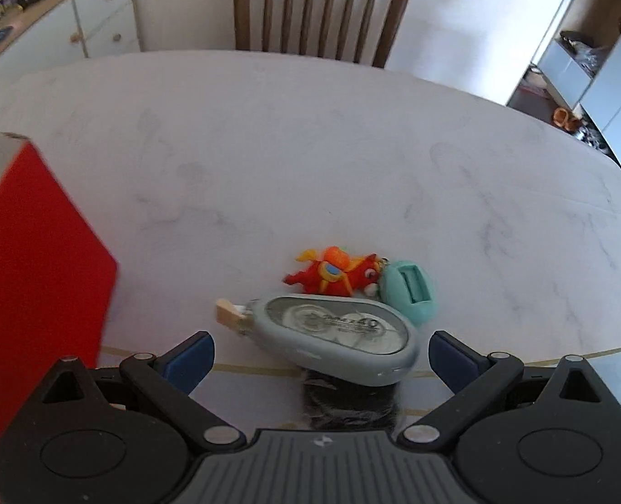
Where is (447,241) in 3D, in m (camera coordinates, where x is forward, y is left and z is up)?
(0.225, -0.096, 0.007)

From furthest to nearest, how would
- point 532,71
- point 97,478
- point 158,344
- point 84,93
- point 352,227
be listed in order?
point 532,71 > point 84,93 > point 352,227 > point 158,344 > point 97,478

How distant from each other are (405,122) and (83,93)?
326 millimetres

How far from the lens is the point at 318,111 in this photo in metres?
0.276

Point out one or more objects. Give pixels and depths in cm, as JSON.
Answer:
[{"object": "grey correction-tape dispenser", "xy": [334, 332], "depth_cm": 15.0}, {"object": "white marble-look table", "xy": [371, 168], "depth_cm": 25.0}, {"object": "mint-green oval case", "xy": [410, 288], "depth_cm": 18.4}, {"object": "red box", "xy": [30, 296], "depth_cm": 10.2}, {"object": "white cabinet", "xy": [79, 18], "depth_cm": 49.2}, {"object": "wooden chair", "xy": [327, 9], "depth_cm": 74.9}]

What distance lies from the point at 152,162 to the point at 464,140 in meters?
0.270

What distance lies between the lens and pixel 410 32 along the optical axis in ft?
2.818

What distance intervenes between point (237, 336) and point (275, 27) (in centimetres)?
90.6

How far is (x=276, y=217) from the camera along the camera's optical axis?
0.718 feet

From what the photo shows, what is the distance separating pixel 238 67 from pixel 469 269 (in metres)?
0.281

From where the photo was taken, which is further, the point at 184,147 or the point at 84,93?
the point at 84,93

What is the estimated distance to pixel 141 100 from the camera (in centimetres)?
26.6

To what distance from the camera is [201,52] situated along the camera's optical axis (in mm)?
310

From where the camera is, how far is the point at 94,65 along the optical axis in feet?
0.967

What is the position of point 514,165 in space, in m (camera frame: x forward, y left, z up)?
(0.280, -0.197, 0.084)

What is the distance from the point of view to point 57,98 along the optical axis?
264 millimetres

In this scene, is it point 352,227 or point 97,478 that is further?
point 352,227

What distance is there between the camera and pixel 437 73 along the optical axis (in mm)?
980
